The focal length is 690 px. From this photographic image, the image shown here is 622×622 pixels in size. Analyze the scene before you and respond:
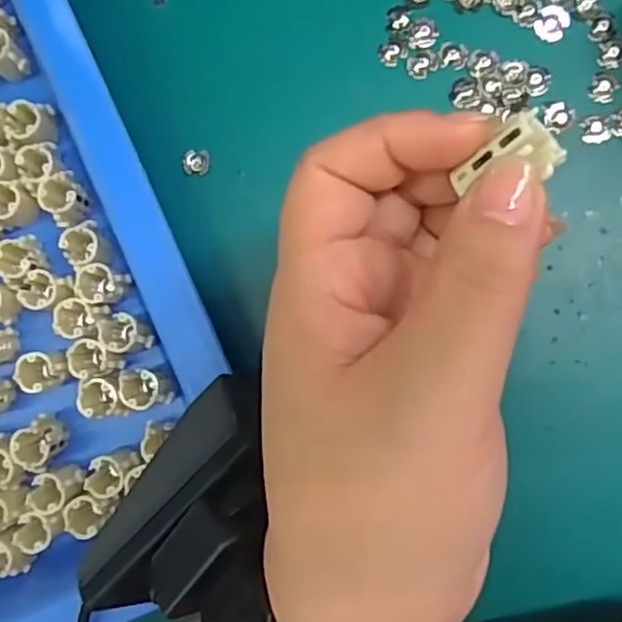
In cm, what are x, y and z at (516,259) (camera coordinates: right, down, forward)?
(4.2, -1.1, 14.3)

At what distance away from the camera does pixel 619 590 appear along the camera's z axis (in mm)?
239

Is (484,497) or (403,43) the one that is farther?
(403,43)

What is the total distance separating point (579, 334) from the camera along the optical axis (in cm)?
24.4

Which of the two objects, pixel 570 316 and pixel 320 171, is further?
pixel 570 316

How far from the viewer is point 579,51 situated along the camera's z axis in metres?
0.244

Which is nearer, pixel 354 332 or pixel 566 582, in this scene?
pixel 354 332

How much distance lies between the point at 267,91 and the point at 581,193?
4.70 inches

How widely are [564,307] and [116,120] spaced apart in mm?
166

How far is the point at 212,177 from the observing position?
257mm

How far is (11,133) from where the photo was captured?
24.3 centimetres

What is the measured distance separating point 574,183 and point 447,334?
13.2 centimetres

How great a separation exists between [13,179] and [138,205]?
5.7 cm

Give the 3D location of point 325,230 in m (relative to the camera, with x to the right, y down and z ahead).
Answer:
(0.003, -0.019, 0.161)

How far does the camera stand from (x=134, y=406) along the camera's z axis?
23.3cm

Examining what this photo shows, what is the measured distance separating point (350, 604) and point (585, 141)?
0.588 ft

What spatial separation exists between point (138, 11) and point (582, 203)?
0.182 meters

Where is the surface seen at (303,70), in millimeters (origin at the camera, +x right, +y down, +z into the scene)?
(-3, -91, 257)

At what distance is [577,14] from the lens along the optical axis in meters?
0.244

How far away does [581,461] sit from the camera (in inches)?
9.59

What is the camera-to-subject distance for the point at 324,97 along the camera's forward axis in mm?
256
